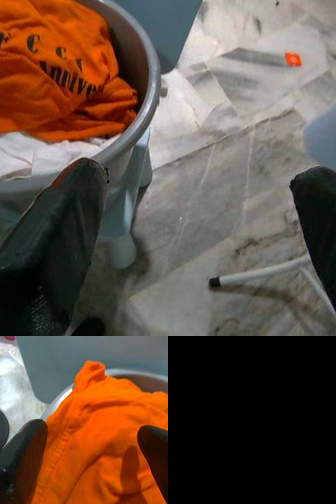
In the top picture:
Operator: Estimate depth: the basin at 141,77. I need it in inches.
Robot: 15.6 in
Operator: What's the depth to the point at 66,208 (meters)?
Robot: 0.068 m
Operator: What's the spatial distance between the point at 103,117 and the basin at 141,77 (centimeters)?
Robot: 8.6 cm
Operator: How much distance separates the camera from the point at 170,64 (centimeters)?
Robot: 49.6 cm
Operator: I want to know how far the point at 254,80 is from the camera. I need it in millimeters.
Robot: 1126 mm
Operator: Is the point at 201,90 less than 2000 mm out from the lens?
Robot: Yep
